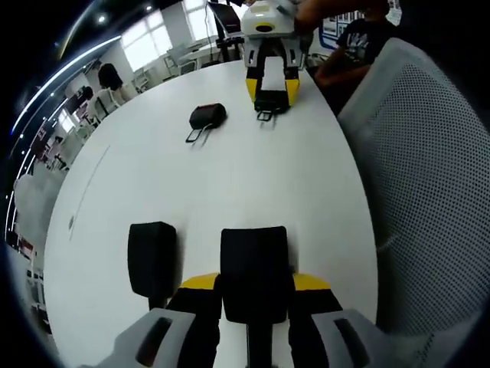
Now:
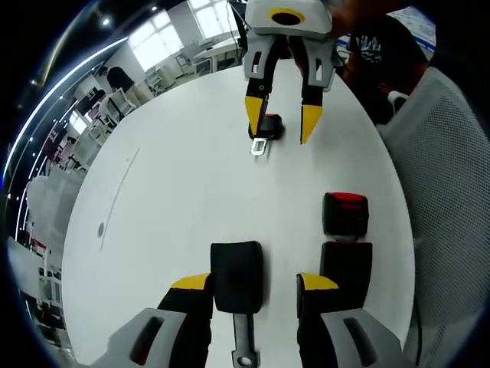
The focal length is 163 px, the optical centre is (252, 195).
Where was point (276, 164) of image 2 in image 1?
[208, 150]
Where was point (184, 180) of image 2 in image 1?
[133, 171]
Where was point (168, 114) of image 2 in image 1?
[137, 113]
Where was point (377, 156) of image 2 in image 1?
[326, 137]
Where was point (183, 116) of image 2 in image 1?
[148, 114]
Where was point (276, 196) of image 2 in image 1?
[200, 181]
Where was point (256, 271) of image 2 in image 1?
[160, 252]
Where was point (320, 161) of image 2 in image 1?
[253, 144]
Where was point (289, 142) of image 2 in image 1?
[226, 129]
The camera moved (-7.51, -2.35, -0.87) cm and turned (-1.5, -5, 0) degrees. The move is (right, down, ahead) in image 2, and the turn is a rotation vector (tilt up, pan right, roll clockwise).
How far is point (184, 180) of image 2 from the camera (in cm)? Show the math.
Match in image 1: (133, 171)
Lens distortion: too large to triangulate
Estimated depth ≈ 25.2 cm
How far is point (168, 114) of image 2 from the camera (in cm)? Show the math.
Match in image 1: (137, 113)
Lens distortion: too large to triangulate
Estimated depth ≈ 41.8 cm
